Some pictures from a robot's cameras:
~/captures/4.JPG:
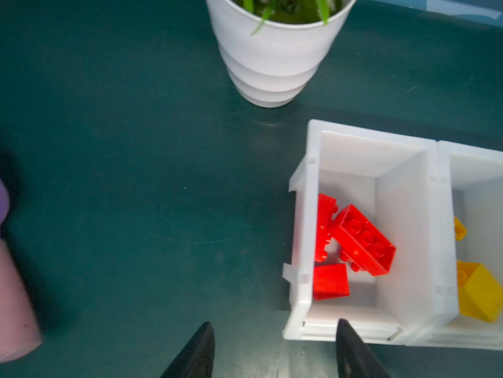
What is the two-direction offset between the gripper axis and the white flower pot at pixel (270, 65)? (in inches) left: 0.0 inches and up: 4.2 inches
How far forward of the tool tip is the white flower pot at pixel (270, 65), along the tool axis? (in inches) 6.1 inches
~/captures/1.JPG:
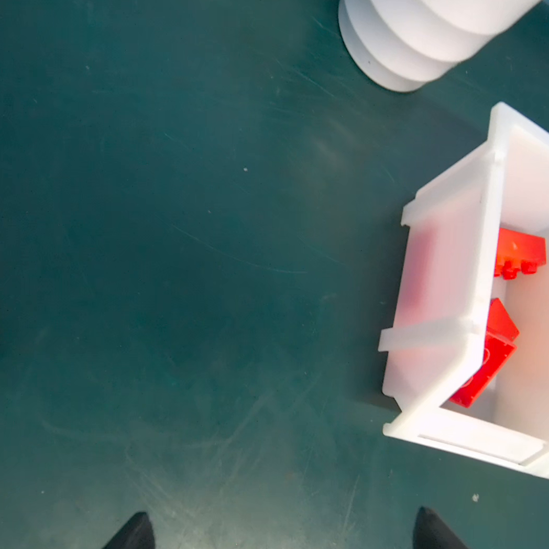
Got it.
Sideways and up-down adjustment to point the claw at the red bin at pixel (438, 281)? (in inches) right: 3.7 inches and up: 0.6 inches
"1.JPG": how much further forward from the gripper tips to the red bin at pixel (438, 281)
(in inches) 5.1 inches
